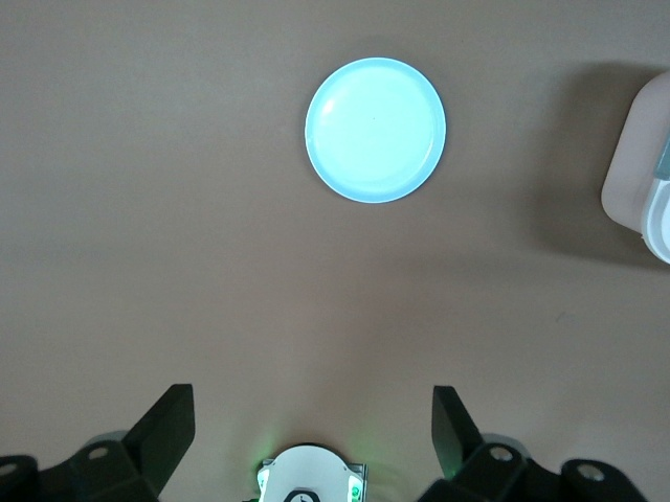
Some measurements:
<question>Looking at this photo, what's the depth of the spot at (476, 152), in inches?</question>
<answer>Looks like 21.8 inches.</answer>
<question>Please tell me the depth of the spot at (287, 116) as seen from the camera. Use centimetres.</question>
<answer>Depth: 55.4 centimetres.</answer>
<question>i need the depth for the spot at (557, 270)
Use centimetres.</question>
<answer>The depth is 59.6 centimetres.</answer>
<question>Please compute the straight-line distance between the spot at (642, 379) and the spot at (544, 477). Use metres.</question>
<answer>About 0.702 metres apart.</answer>
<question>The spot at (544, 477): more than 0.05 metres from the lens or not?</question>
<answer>yes</answer>
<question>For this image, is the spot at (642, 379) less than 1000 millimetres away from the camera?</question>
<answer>yes</answer>
